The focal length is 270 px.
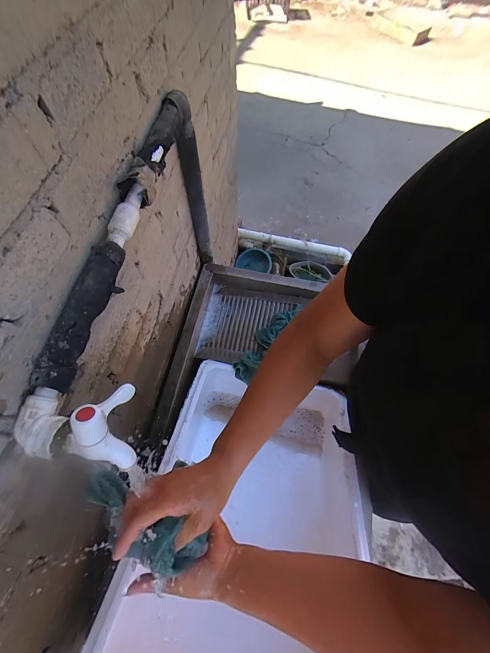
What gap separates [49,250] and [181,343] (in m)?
0.466

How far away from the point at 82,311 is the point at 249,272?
0.573 metres

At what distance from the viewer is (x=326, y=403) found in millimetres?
743

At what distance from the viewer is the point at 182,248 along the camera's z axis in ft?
2.118

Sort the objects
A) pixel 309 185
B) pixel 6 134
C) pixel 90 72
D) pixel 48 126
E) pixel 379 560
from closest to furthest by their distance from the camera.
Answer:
pixel 6 134
pixel 48 126
pixel 90 72
pixel 379 560
pixel 309 185

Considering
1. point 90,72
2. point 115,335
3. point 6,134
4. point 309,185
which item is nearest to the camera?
point 6,134

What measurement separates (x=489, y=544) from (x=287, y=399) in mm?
215

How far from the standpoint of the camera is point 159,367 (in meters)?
0.649

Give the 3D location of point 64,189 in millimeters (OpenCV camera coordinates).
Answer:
(-185, -141, 277)

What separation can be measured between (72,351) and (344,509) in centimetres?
72.4

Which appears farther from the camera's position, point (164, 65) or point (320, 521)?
point (320, 521)

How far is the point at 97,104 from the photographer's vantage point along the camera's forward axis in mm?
303

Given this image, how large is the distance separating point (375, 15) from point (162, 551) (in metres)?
2.780

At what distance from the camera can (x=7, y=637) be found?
0.313 m

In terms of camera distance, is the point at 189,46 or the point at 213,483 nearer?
the point at 213,483

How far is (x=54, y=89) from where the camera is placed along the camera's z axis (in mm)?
250

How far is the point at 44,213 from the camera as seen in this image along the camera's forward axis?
261 mm

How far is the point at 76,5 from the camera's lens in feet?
0.852

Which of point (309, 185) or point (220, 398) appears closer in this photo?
point (220, 398)

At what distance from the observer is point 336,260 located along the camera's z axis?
150.5cm

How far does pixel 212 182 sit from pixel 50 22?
27.12 inches

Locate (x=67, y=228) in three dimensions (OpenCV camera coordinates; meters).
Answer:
(-0.192, -0.106, 0.292)

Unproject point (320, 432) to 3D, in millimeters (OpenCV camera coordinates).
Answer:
(212, 300, 761)
